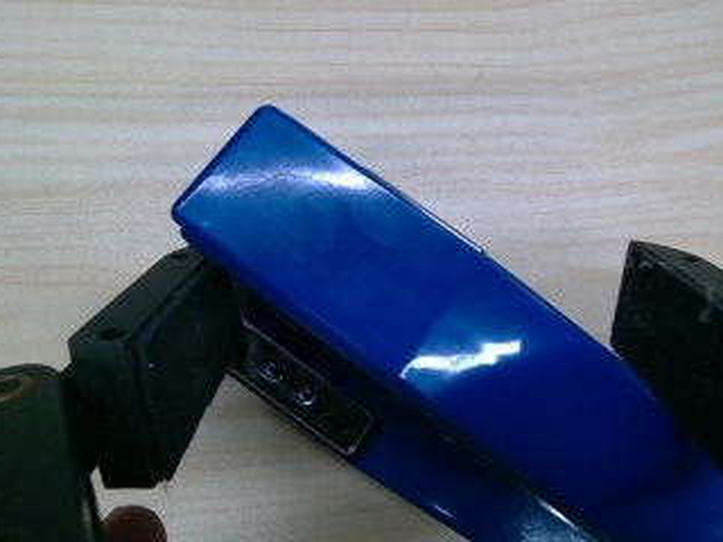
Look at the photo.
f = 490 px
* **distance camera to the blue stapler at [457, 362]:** 66 mm
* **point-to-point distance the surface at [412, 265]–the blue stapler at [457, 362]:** 14 mm
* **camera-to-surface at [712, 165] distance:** 135 mm
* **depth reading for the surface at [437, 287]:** 66 mm
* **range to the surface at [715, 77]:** 142 mm
